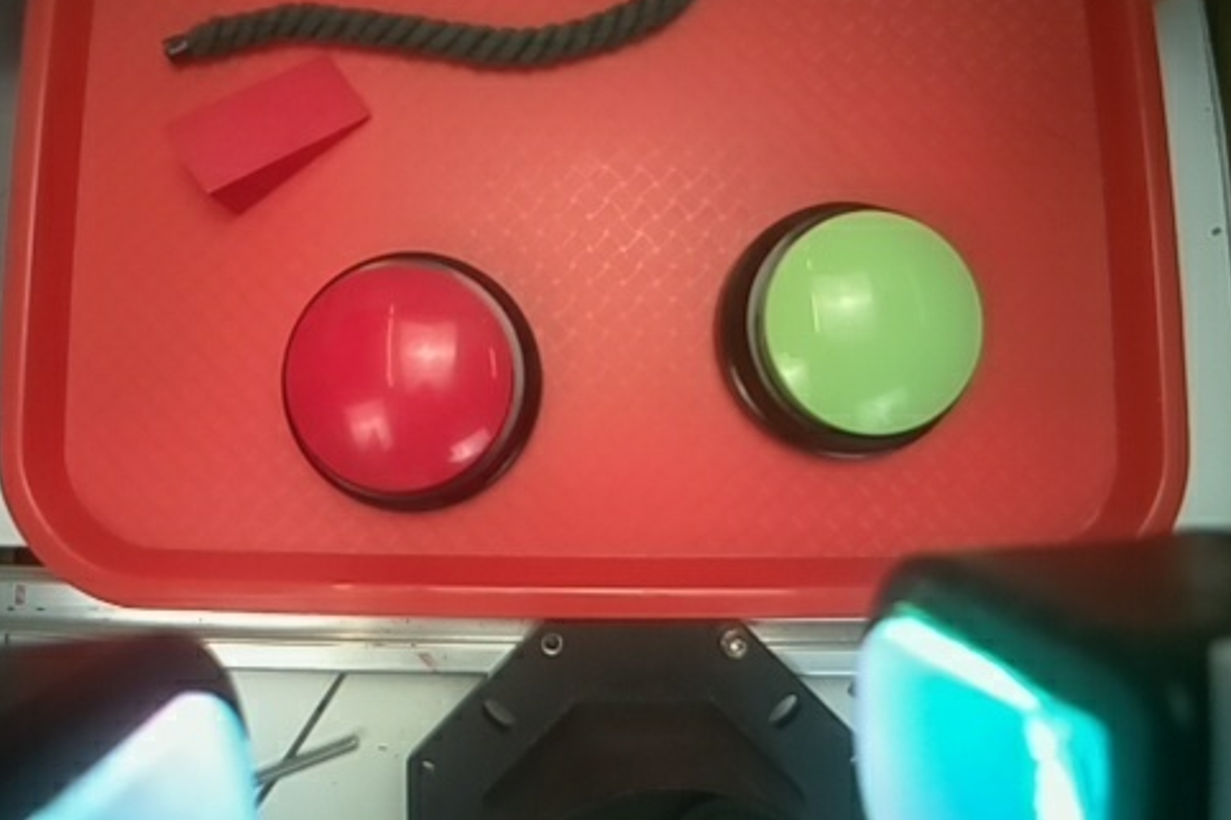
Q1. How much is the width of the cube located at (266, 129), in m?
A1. 0.034 m

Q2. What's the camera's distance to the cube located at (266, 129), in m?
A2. 0.294 m

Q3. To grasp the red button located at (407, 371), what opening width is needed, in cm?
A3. 8.3 cm

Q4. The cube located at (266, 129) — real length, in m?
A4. 0.065 m

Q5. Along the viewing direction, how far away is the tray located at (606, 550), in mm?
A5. 292 mm

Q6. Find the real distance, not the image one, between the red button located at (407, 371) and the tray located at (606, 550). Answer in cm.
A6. 9.2 cm

